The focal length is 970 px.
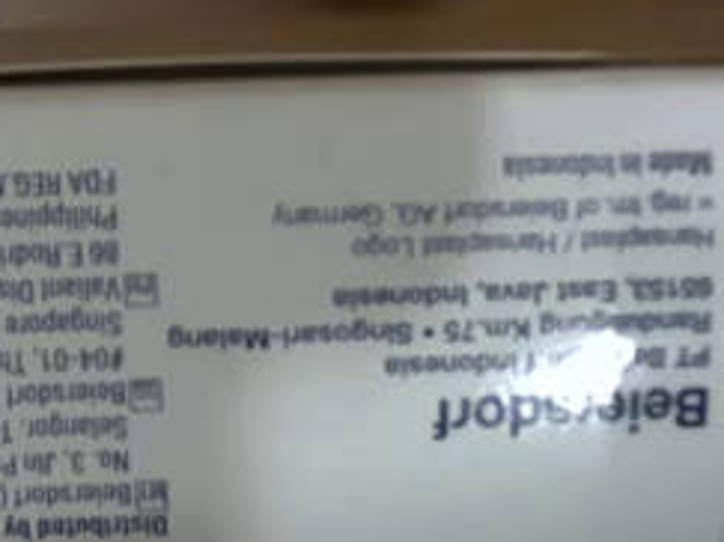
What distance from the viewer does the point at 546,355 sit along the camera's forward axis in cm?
5.7

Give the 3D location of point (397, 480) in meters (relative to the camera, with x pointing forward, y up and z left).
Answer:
(0.058, -0.013, -0.002)

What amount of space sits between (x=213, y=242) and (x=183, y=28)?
0.229 ft

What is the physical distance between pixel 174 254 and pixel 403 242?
1.3cm

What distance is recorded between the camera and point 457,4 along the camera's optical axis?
0.372 ft

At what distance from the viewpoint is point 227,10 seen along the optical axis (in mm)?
115

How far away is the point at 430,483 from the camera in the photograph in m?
0.06

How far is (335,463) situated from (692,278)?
0.075 ft

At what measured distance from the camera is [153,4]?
0.378 ft

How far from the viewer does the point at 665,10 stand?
112mm

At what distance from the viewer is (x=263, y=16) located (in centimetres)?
11.5

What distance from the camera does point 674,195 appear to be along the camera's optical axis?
0.179ft

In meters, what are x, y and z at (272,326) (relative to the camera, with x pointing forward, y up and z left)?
(0.055, -0.003, 0.005)

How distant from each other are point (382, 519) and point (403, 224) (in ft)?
0.06

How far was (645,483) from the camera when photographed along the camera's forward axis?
59mm

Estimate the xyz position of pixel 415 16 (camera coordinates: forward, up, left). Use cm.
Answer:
(11.4, 3.0, -0.6)
